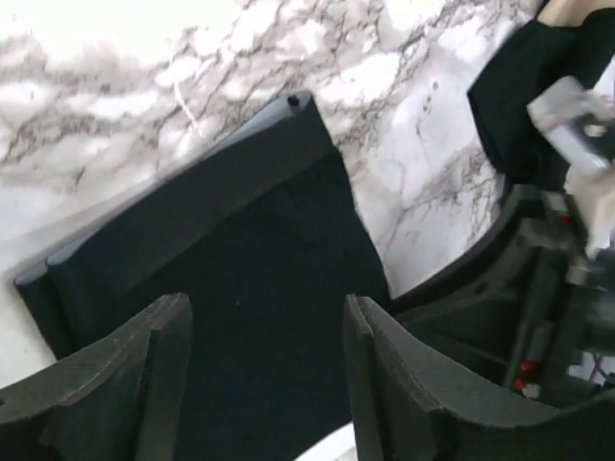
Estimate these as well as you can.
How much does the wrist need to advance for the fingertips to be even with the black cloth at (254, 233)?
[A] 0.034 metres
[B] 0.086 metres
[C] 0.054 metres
[B] 0.086 metres
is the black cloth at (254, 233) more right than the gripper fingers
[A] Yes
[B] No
[B] No
